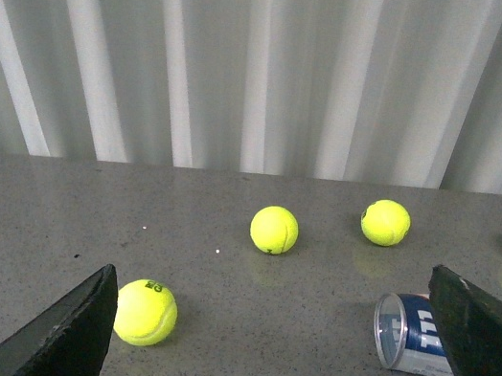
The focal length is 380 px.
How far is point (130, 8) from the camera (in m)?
0.635
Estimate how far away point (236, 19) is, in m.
0.627
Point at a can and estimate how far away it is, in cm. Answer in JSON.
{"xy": [409, 346], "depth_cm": 36.2}
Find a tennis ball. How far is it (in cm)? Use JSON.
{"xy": [147, 311], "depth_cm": 37.9}
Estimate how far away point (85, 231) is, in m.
0.571
